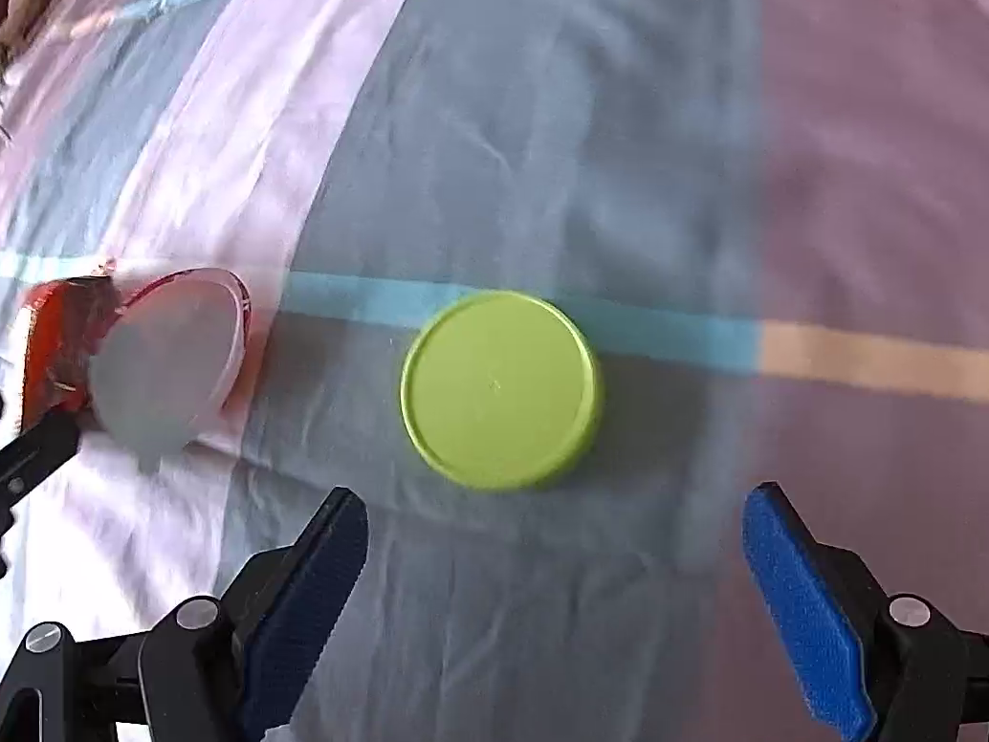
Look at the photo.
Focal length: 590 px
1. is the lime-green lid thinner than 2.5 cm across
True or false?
false
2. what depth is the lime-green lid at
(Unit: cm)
~15.5 cm
